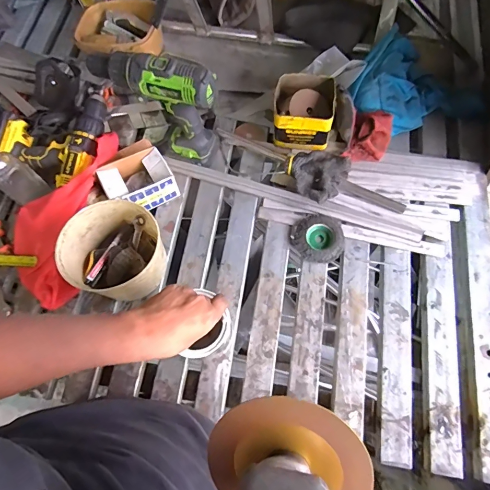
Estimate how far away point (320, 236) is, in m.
0.68
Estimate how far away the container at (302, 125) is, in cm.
74.6
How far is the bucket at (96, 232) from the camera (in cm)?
64.9
